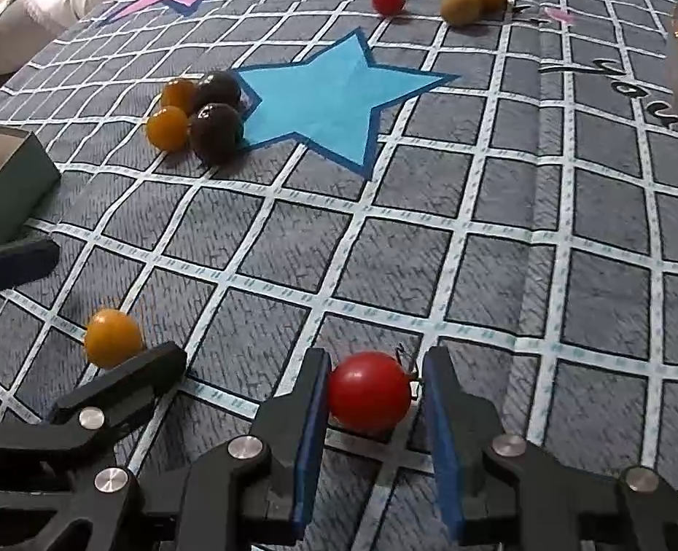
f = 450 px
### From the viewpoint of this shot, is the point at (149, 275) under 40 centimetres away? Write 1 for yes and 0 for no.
1

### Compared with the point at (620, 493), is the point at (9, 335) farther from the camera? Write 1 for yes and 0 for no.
1

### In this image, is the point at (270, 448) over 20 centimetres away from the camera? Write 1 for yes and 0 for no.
0

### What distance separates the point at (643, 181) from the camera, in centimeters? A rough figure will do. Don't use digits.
Sixteen centimetres.

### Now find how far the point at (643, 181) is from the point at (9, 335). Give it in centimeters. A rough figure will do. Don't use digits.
Thirty centimetres.

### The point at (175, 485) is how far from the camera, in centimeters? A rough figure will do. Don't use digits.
Seven centimetres.

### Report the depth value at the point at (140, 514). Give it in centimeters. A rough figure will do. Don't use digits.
Seven centimetres.

